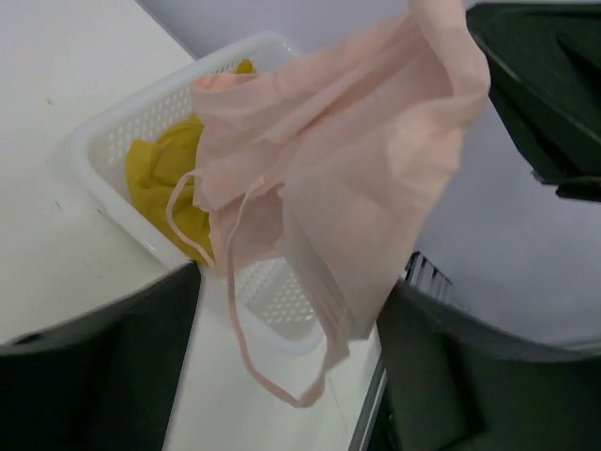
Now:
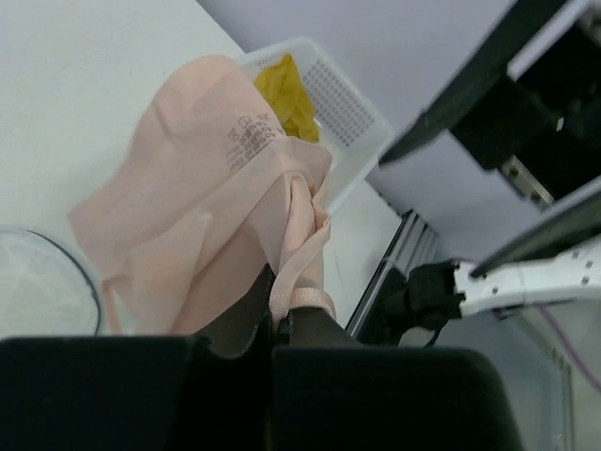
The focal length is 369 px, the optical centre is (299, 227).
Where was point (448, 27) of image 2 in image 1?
hidden
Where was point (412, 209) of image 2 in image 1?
[419, 252]
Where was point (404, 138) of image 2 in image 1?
moved
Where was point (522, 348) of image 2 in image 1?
hidden
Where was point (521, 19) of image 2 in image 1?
moved
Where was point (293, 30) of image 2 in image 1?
[254, 18]
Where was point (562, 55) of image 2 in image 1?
moved
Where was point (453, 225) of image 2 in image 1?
[470, 273]
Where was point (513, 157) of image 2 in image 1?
moved
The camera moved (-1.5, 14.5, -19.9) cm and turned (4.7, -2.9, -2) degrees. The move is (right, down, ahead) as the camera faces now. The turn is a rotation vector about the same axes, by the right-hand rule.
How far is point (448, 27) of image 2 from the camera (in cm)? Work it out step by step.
Same point in image 1: hidden, so can't triangulate
Depth by eye ≈ 60.0 cm
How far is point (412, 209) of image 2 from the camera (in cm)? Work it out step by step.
Same point in image 1: (419, 252)
Lens distortion: small
Without the rotation = (419, 252) rotated by (-4.7, 2.9, 2) degrees = (440, 288)
Parallax in y = 288 − 209 = 79 px
Pixels from centre = 288 − 227 = 61 px
Depth = (focal length × move down − pixels from centre × move ahead) / parallax = (369 × 14.5 − 61 × (-19.9)) / 79 = (5350.5 − (-1213.9)) / 79 = 6564.4 / 79 = 83.1 cm
